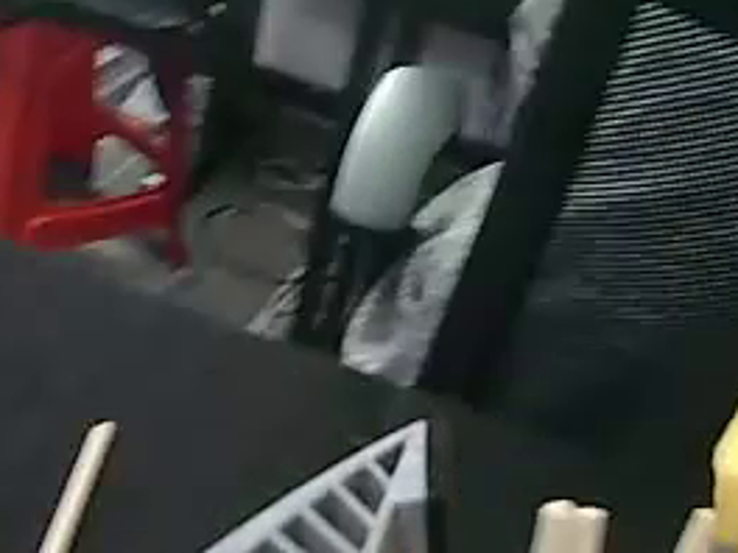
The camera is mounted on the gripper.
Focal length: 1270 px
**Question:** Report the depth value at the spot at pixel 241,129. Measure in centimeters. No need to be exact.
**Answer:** About 214 centimeters from the camera.

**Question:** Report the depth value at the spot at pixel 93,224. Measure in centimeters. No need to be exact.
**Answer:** About 172 centimeters from the camera.

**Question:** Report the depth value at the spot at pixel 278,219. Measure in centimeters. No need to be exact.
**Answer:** About 194 centimeters from the camera.

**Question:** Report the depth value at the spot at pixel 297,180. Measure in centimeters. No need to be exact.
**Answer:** About 205 centimeters from the camera.

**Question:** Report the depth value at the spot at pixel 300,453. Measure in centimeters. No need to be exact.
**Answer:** About 48 centimeters from the camera.

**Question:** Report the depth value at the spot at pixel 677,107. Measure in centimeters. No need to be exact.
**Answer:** About 54 centimeters from the camera.

